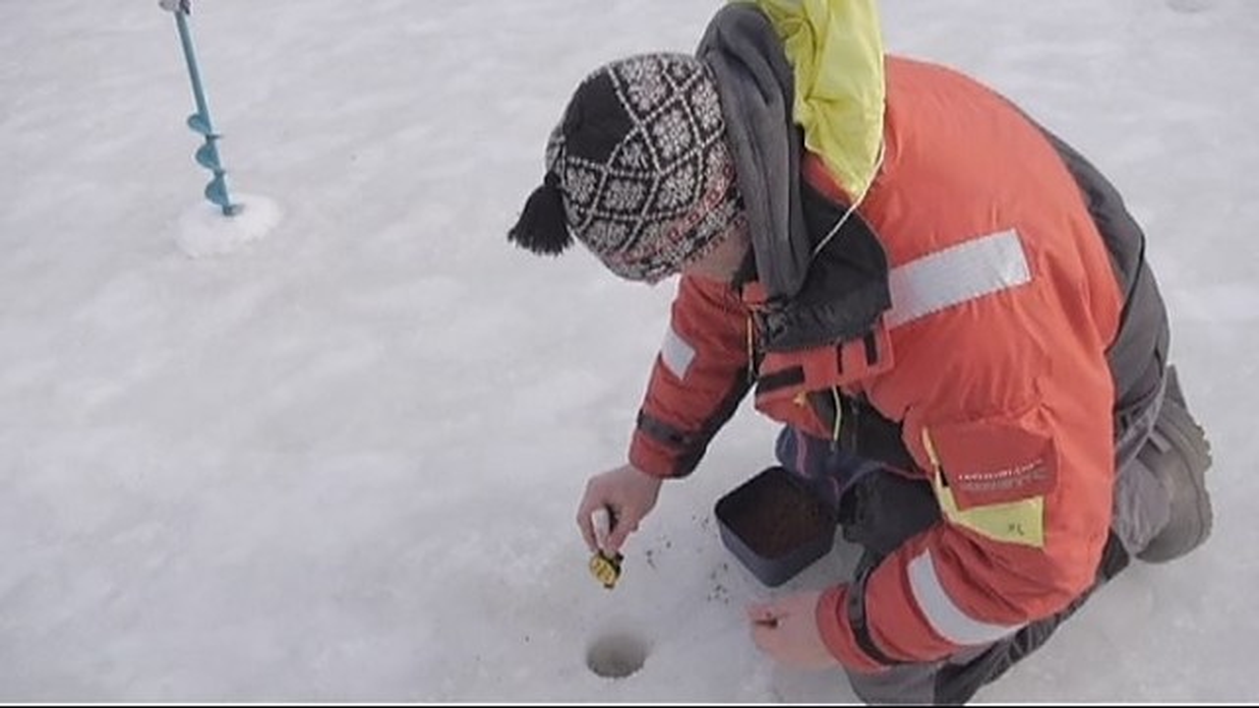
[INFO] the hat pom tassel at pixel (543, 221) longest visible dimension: 8 cm.
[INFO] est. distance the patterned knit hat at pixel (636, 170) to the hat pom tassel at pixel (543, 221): 14 cm.
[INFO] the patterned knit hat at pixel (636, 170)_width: 21 cm.
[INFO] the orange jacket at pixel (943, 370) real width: 60 cm.
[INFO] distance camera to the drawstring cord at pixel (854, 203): 202 cm.
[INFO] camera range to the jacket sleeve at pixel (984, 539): 216 cm.
